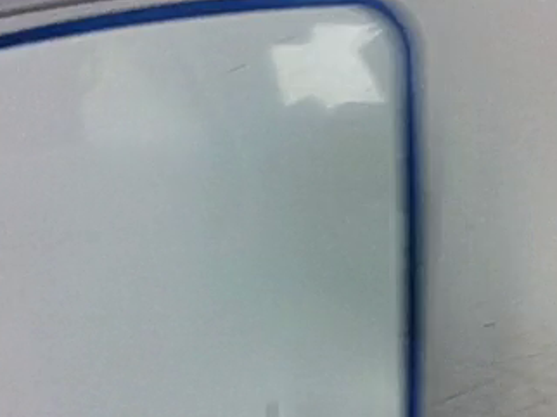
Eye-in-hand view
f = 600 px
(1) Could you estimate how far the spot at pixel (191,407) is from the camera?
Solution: Around 222 millimeters.
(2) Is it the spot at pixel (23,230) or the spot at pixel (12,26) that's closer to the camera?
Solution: That would be the spot at pixel (23,230).
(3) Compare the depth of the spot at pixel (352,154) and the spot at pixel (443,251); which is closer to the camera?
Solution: The spot at pixel (352,154), it seems.
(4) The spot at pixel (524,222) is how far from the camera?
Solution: Around 326 millimeters.
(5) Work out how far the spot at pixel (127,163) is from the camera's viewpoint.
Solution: Approximately 198 millimeters.
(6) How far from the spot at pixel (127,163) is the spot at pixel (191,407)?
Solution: Close to 97 millimeters.
